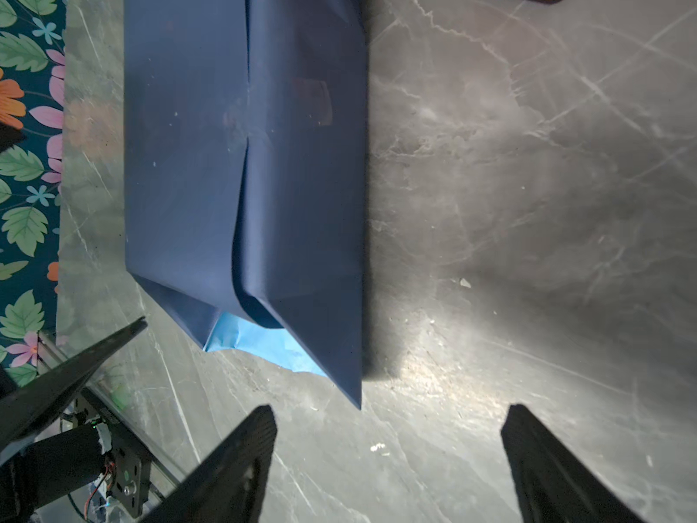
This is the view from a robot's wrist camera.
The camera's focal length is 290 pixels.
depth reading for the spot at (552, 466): 64mm
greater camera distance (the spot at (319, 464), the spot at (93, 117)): The spot at (93, 117)
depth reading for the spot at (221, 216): 137mm
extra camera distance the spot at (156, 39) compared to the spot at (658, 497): 64mm
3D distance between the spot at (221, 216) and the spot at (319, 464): 179mm
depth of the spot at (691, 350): 98mm
